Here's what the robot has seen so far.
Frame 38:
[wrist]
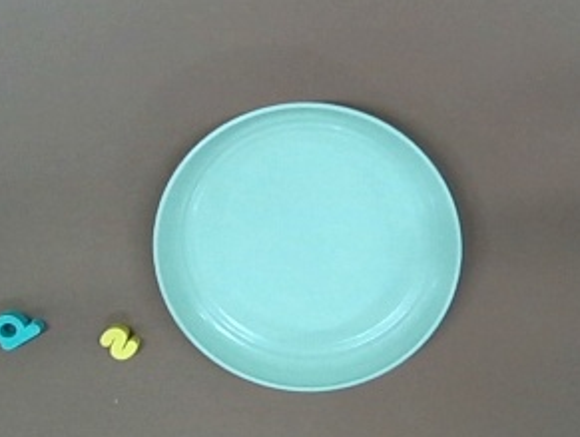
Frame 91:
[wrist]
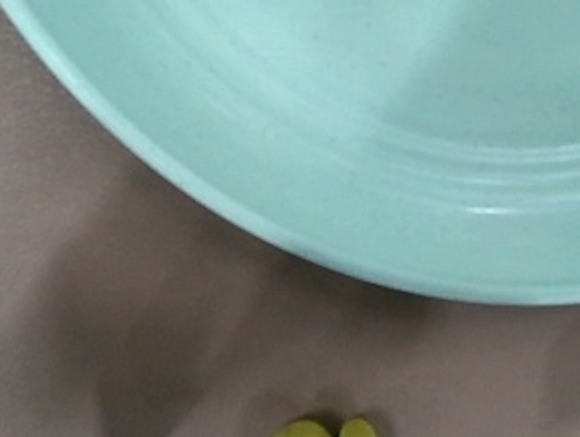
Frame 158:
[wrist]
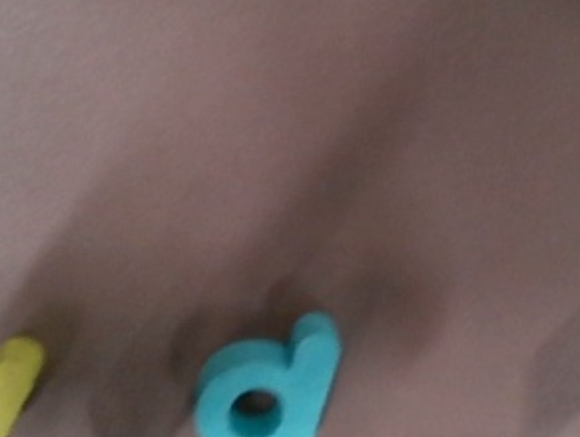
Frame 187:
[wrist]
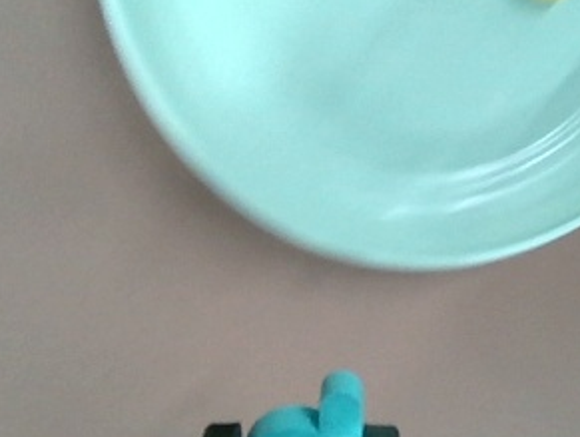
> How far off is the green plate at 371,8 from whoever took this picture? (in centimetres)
22.6 centimeters.
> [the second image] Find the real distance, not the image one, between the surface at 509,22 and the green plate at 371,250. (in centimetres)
5.0 centimeters.
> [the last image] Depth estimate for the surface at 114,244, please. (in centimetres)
23.9 centimeters.
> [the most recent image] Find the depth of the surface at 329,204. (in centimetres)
23.1 centimeters.
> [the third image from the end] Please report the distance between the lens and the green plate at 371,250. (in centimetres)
12.8 centimeters.
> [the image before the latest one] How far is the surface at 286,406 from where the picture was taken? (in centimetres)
15.3 centimeters.
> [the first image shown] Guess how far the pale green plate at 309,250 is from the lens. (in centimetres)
52.1 centimeters.
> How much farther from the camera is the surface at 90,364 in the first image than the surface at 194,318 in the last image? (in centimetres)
31.0 centimeters.
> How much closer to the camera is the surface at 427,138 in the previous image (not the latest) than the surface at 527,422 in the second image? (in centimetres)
2.9 centimeters.
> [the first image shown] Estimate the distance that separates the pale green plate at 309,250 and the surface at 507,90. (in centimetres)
16.6 centimeters.
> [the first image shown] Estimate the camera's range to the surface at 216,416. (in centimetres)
57.1 centimeters.
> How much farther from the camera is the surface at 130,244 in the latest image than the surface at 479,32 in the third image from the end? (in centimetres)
10.2 centimeters.
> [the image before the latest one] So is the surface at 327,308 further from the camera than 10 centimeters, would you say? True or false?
True.
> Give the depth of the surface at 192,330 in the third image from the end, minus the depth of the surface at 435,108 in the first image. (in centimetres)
-32.7 centimeters.
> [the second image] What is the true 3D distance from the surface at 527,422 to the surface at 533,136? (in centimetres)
6.7 centimeters.
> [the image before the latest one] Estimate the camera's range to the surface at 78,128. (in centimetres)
13.7 centimeters.
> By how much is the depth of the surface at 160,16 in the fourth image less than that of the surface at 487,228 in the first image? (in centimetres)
30.3 centimeters.
